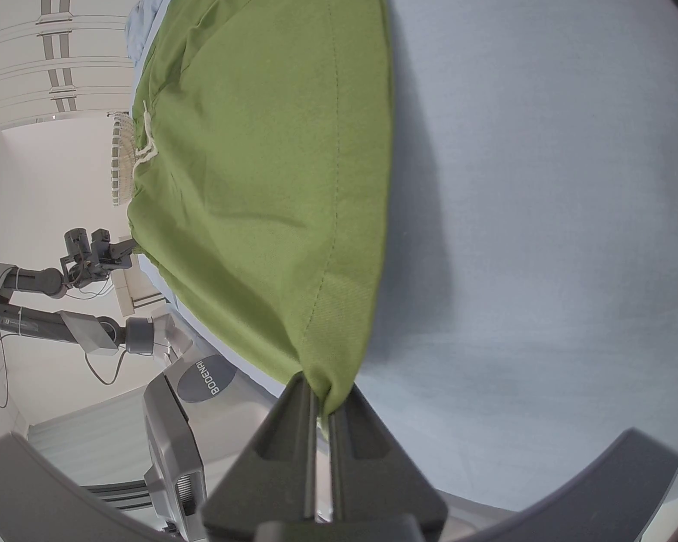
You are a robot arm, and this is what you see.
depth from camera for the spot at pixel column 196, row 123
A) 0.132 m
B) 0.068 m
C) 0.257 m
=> A) 0.132 m
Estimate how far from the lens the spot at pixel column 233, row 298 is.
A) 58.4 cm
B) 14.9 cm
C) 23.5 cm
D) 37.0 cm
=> B) 14.9 cm
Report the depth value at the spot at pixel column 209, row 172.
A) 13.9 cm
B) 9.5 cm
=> A) 13.9 cm
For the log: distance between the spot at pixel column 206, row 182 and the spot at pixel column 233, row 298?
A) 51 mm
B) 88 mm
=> B) 88 mm
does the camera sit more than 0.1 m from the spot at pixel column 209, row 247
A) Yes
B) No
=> A) Yes
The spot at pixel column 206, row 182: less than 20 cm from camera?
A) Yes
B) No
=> A) Yes
